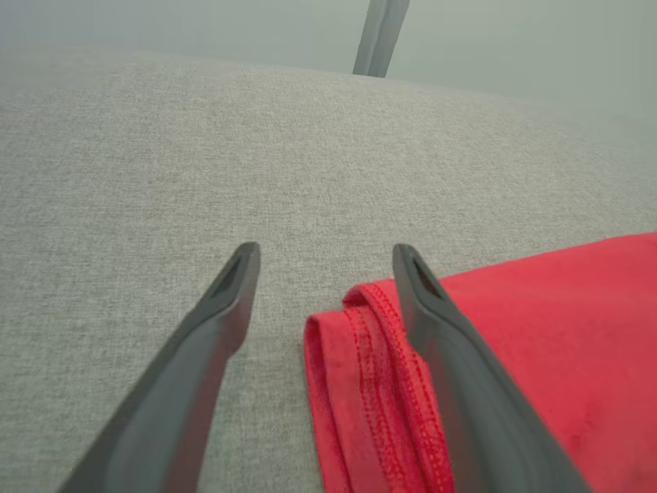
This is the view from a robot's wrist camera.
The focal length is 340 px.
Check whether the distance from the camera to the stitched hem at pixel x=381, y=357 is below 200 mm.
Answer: Yes
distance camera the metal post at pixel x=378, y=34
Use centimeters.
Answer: Maybe 61.0 cm.
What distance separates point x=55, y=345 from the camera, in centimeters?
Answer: I'd estimate 12.0 cm.
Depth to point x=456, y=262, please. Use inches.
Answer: Its depth is about 7.4 in.
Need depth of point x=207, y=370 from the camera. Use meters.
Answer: The camera is 0.070 m from point x=207, y=370.
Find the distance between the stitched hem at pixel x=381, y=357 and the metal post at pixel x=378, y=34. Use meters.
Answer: About 0.657 m apart.
